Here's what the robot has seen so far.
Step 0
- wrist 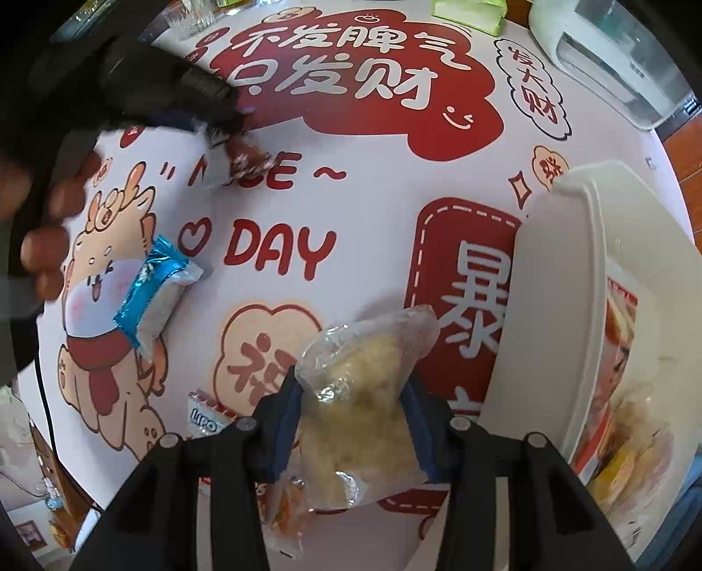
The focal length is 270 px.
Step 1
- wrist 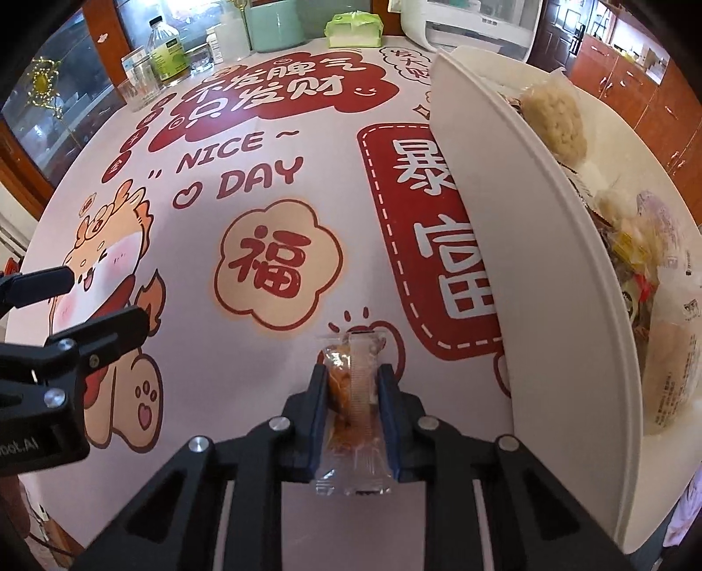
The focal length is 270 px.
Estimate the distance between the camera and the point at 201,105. Around 257 mm.
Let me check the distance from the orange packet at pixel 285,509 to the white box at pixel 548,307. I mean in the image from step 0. Around 186 mm.
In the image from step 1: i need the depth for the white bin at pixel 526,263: Around 98 mm.
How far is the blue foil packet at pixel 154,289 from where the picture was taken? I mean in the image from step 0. Around 134 mm.
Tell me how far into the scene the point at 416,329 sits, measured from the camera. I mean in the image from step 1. Around 137 mm.
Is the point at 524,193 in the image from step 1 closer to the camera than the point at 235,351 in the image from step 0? Yes.
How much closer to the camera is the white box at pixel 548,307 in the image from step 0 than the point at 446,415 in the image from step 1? 25 mm.
